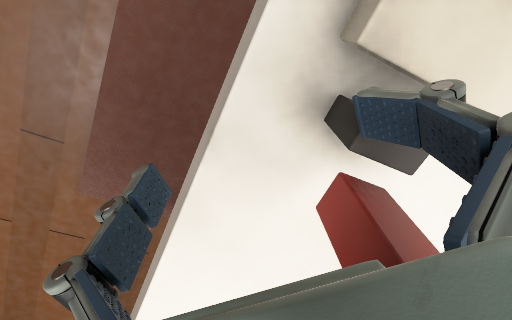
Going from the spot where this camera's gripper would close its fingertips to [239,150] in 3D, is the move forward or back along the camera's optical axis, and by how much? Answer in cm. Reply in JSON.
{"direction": "forward", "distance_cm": 4.3}

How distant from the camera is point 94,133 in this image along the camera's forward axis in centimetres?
100.5

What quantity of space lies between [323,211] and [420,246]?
54 mm

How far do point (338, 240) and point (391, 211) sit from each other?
0.032 metres

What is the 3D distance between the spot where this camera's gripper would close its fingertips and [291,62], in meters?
0.059

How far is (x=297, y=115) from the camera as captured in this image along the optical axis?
20.4cm

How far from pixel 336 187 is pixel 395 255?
5.8 centimetres

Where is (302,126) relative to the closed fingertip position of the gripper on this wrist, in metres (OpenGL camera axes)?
(0.031, 0.014, -0.038)

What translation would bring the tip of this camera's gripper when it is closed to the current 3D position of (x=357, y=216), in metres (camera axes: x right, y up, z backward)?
(0.047, -0.039, 0.030)

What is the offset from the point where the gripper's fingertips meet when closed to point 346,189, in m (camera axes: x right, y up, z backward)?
(0.047, -0.027, 0.014)

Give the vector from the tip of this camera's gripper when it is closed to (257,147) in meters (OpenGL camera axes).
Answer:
(-0.002, -0.002, -0.043)

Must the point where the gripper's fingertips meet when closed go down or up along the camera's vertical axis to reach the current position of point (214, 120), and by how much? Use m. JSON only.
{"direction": "up", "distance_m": 0.020}

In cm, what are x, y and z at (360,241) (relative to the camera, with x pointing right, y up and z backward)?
(4.9, -3.8, -13.3)

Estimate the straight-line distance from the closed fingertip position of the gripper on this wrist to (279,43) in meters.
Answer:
0.065

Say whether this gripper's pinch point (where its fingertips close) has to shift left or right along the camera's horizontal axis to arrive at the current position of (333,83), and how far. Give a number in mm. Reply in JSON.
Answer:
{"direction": "right", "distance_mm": 50}

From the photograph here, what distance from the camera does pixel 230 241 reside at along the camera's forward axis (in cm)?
25.6

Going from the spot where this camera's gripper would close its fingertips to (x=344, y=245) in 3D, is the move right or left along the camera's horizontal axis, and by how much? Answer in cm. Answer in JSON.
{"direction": "right", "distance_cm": 4.1}

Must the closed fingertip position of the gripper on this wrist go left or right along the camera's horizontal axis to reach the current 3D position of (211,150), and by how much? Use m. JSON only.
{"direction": "left", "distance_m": 0.037}

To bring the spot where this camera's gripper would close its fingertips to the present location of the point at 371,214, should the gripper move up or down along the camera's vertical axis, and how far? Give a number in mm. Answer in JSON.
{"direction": "down", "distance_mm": 37}

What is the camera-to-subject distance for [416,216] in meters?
0.263
